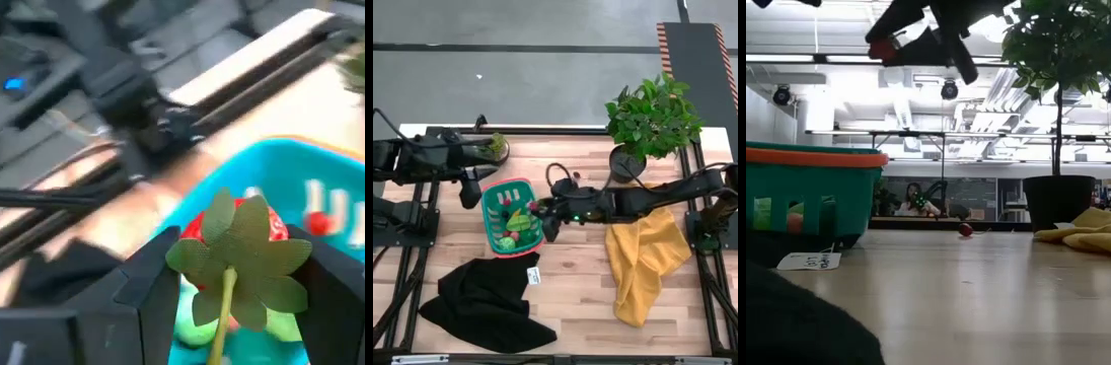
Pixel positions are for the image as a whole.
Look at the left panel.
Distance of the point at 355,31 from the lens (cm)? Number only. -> 50.4
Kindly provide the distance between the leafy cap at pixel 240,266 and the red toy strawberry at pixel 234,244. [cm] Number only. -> 0.6
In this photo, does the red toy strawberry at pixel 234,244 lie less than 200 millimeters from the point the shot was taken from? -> Yes.
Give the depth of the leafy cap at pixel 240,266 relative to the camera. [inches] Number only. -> 3.3
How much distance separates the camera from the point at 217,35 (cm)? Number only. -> 285.0
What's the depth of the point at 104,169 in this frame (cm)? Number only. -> 54.7
